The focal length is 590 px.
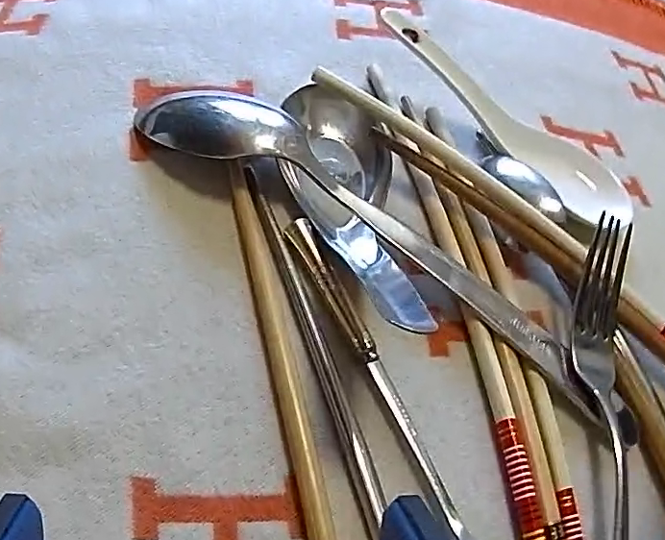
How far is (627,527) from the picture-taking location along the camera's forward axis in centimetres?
15.5

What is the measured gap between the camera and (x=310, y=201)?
0.183m

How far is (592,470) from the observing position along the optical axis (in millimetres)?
165

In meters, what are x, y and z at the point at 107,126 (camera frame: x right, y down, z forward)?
(-0.077, -0.053, 0.195)

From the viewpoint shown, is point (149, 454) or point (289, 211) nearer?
point (149, 454)

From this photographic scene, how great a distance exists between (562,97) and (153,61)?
18.9cm

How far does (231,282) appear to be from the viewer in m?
0.171

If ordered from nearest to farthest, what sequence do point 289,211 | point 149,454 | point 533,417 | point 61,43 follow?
1. point 149,454
2. point 533,417
3. point 289,211
4. point 61,43

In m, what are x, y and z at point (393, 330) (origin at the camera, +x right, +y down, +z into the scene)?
(0.018, 0.017, 0.175)

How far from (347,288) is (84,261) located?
0.079m

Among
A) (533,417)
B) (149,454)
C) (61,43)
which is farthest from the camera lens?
(61,43)

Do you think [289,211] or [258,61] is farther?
[258,61]

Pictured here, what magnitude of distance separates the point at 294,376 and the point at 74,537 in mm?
71

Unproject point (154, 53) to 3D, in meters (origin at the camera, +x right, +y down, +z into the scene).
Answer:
(-0.068, -0.090, 0.222)

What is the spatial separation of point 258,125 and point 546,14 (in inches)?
8.95

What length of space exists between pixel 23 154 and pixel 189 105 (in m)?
0.060

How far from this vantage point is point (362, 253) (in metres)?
0.172

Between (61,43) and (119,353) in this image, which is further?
(61,43)

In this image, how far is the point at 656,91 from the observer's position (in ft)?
1.008

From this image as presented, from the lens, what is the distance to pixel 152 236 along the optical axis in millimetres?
174

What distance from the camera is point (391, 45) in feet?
0.839

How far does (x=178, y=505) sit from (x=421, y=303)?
0.299 ft

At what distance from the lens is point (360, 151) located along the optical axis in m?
0.200
